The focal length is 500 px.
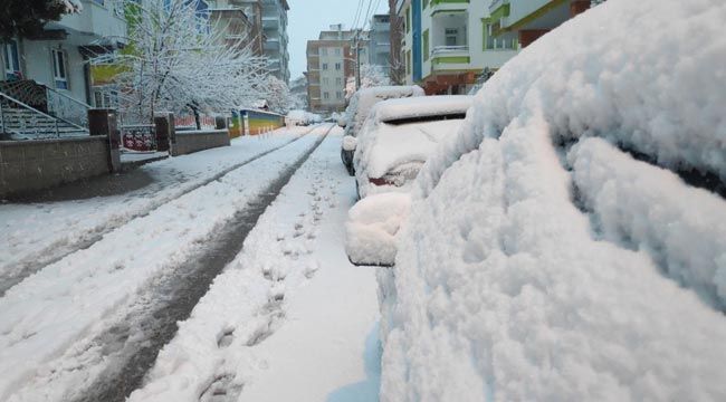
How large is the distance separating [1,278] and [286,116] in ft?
216

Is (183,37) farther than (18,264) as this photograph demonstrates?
Yes

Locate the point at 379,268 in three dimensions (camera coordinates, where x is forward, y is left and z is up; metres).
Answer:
(2.50, -0.08, -0.34)

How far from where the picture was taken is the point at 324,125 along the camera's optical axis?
66.6m

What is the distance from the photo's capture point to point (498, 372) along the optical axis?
0.90 m

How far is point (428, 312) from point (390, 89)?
36.9 ft

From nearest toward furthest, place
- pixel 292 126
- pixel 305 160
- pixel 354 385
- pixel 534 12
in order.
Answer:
pixel 354 385
pixel 534 12
pixel 305 160
pixel 292 126

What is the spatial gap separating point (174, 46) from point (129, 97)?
347 centimetres

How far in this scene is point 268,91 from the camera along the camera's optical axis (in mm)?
31094

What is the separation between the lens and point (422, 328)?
4.28 feet

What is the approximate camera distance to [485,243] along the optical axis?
1.15m

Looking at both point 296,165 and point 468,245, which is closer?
point 468,245

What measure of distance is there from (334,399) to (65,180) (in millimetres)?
11398

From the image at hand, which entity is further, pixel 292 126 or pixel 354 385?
pixel 292 126

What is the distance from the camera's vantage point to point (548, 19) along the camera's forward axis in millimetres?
14523

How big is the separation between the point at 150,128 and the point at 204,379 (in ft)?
64.3

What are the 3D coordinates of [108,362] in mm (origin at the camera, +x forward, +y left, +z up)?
(3131, 1601, -1017)

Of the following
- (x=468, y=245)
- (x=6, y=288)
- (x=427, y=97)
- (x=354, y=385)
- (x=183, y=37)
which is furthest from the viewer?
(x=183, y=37)

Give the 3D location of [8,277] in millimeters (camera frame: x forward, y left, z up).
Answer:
(4852, 3463, -747)

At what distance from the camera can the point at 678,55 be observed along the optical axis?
731mm

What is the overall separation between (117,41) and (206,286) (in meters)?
21.5

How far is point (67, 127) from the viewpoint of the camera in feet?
55.0

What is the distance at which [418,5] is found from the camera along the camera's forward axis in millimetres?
34750
